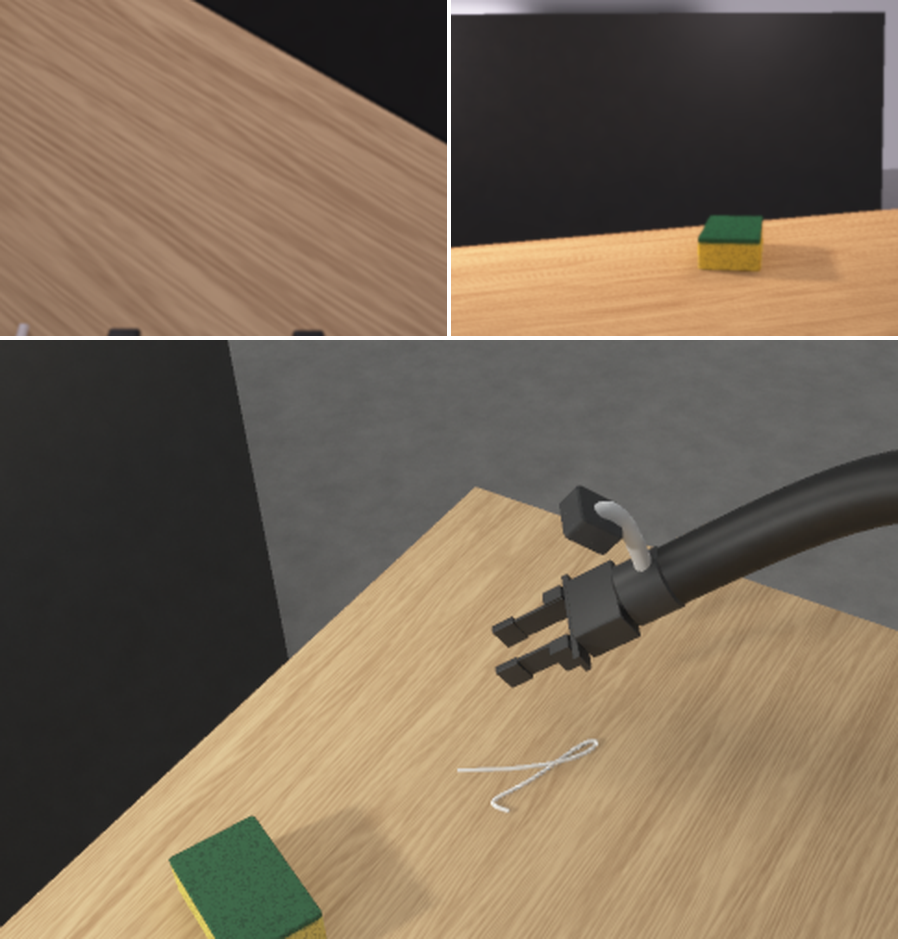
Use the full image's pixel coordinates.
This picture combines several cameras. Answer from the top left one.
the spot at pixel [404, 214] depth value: 11.0 in
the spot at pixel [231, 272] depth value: 9.6 in
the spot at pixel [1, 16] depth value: 13.1 in
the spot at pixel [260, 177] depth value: 11.1 in
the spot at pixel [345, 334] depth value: 9.2 in
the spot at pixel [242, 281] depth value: 9.6 in
